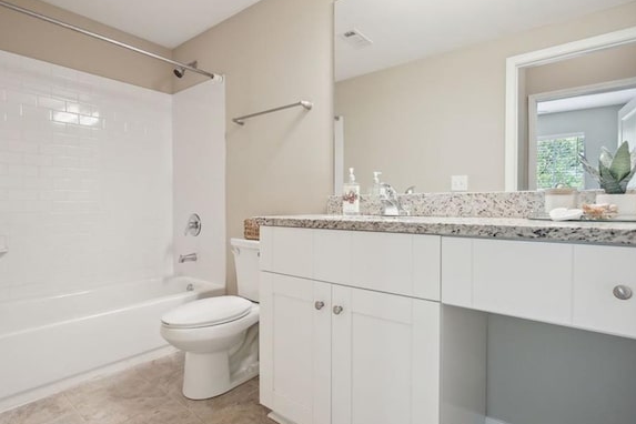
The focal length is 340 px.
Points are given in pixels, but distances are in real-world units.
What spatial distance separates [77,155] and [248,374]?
191cm

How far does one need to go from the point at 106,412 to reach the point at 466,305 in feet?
5.59

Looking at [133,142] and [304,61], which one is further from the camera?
[133,142]

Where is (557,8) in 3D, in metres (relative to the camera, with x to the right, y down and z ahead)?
(0.88, -0.75, 1.23)

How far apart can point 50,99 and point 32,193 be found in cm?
65

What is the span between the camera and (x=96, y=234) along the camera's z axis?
2513 mm

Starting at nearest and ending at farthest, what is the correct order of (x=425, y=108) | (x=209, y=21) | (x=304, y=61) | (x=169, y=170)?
(x=425, y=108)
(x=304, y=61)
(x=209, y=21)
(x=169, y=170)

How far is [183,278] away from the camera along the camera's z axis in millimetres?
2759

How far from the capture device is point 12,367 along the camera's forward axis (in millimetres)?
1650

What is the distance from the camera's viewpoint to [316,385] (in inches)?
50.6

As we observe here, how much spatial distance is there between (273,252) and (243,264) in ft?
2.28

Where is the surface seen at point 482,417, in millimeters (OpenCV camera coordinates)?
(648, 811, 1359)

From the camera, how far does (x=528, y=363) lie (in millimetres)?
1328

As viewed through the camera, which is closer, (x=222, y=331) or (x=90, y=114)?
(x=222, y=331)

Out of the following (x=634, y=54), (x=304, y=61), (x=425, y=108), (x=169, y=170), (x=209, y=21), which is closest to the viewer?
(x=634, y=54)

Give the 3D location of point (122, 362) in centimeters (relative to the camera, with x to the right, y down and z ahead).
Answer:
(-116, 89, 205)

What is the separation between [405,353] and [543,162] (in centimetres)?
87

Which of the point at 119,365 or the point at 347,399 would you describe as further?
the point at 119,365

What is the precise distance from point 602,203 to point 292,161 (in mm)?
1464

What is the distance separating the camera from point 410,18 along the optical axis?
1.59 m

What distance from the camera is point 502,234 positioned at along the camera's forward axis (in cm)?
88

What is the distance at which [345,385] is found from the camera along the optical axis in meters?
1.20

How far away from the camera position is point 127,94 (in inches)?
105
